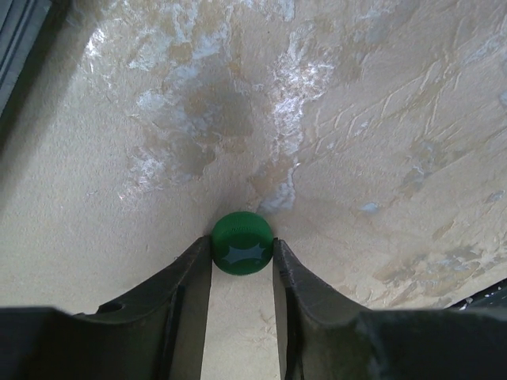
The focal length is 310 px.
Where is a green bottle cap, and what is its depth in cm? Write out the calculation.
Pixel: (242, 235)
Edge pixels: (242, 211), (242, 275)
Size in the image = 275 − 211 = 64 px
Actual size ≈ 3.1 cm
Distance from the camera = focal length × actual size / size in the image = 310 × 3.1 / 64 = 15.0 cm
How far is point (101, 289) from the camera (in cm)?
15.6
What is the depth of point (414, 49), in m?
0.119
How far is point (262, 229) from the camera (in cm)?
14.1
